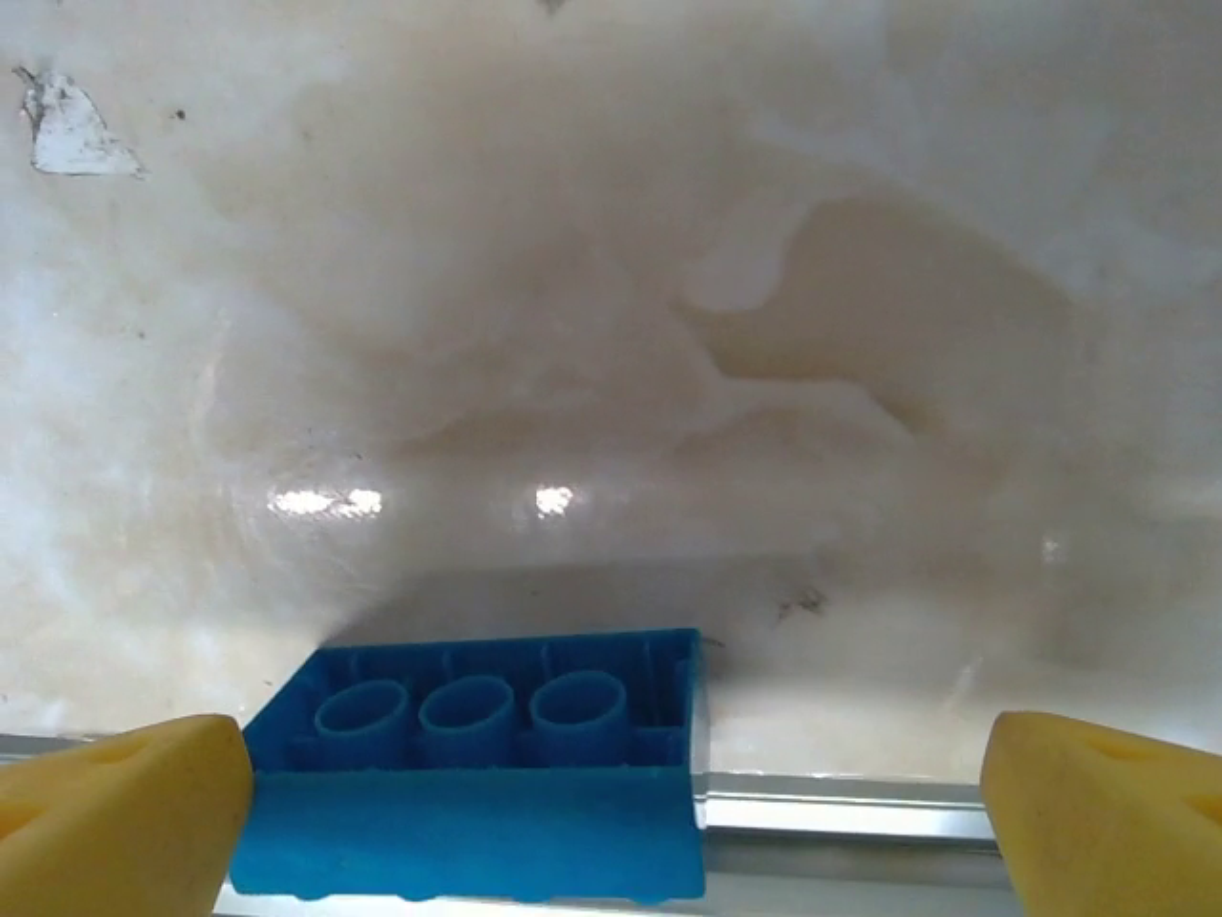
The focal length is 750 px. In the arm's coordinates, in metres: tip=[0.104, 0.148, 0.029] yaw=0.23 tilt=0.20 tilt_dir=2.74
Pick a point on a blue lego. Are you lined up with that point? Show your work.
Blue lego: pixel (485, 768)
Going straight down, the gripper lands at: (616, 750)
Offset right in the image ≈ -0.018 m
Offset up in the image ≈ -0.006 m
Image right, in the arm's axes = (cos(yaw), sin(yaw)) = (cos(0.23), sin(0.23)) = (0.974, 0.228)
Image up, in the arm's axes = (-sin(yaw), cos(yaw)) = (-0.228, 0.974)
Move = offset right · image right + offset up · image up = -0.018 · (0.974, 0.228) + (-0.006) · (-0.228, 0.974) = (-0.016, -0.010) m
Goal = tip + move = (0.104, 0.148) + (-0.016, -0.010) = (0.088, 0.138) m
Distance to move = √((-0.016)² + (-0.010)²) = 0.019 m
Lined up (within 0.02 m)? 0.019 < 0.02, so yes
